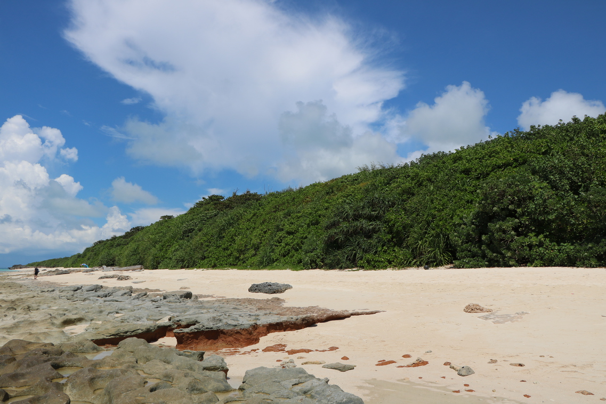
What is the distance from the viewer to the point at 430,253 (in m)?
11.6

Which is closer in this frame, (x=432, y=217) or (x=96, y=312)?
(x=96, y=312)

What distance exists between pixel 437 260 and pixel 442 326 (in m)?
6.69

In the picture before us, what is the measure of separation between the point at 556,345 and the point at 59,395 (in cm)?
475

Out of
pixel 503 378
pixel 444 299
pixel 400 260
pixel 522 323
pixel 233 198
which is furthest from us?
pixel 233 198

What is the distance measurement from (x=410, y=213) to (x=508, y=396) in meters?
10.7

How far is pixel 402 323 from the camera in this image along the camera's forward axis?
215 inches

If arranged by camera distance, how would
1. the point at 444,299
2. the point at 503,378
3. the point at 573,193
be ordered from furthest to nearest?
the point at 573,193 → the point at 444,299 → the point at 503,378

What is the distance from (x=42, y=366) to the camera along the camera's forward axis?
11.4ft

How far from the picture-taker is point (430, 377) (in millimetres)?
3410

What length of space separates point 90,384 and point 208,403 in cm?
112

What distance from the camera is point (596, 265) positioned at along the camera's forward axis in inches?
335

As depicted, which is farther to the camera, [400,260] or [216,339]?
[400,260]

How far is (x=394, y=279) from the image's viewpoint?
31.6 ft

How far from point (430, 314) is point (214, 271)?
1320 cm

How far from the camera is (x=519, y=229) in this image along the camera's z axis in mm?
10164

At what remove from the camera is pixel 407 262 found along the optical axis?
12.0 metres

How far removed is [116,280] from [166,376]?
50.7 feet

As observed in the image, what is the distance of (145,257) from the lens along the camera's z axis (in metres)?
28.4

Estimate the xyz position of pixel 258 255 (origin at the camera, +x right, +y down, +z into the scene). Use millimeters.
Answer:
(-2158, 2587, 17859)

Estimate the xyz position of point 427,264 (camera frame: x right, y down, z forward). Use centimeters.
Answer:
(393, 196, 1159)

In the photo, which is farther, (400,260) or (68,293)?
(400,260)

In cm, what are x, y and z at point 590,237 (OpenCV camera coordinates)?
(717, 88, 914)
